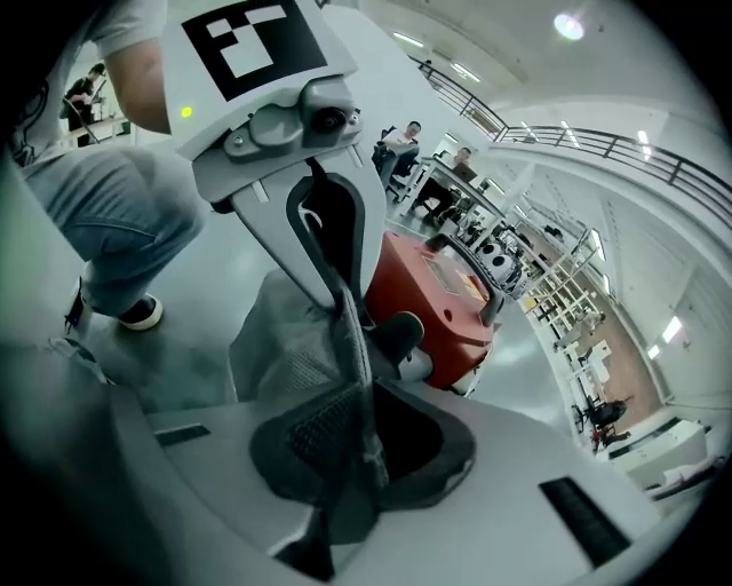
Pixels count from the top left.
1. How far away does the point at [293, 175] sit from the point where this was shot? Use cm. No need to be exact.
8
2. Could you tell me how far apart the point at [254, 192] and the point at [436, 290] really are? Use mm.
160
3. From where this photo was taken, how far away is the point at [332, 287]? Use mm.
113
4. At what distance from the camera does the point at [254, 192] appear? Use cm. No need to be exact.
8
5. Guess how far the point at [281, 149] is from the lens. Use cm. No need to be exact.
7
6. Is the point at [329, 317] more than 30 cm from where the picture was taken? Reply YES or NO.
NO
